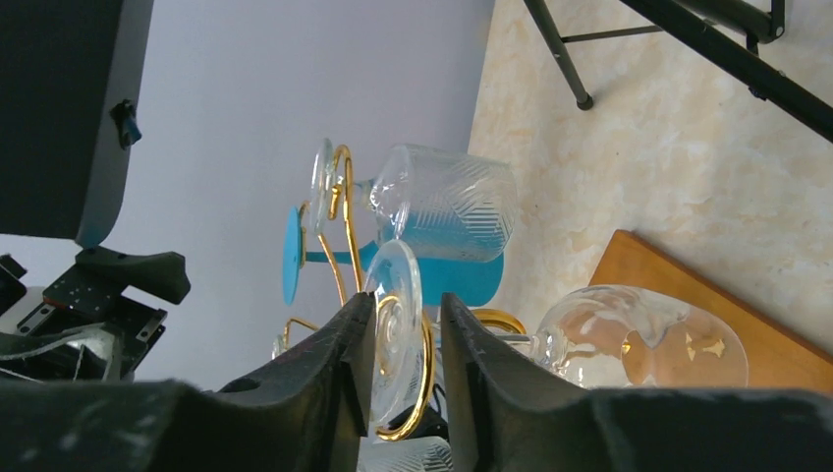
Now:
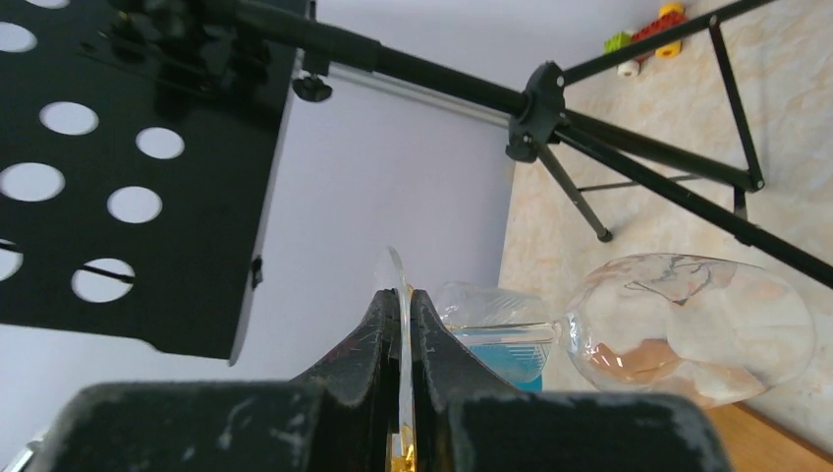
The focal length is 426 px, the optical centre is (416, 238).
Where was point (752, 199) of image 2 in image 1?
[765, 50]
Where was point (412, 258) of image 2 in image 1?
[373, 129]
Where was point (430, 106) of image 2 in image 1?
out of view
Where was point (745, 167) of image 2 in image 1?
[766, 9]
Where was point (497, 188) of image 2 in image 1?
[470, 49]
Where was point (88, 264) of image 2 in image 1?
out of view
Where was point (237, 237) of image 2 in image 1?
[77, 70]
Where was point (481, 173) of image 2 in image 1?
[452, 31]
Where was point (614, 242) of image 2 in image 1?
[595, 110]
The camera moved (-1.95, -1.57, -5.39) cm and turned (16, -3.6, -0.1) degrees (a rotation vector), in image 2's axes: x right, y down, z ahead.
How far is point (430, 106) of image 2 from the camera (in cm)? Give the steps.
In image 1: out of view, so can't triangulate
Depth by eye ≈ 89.4 cm
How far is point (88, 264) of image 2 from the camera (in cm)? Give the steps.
In image 1: out of view, so can't triangulate
Depth by eye ≈ 19.3 cm
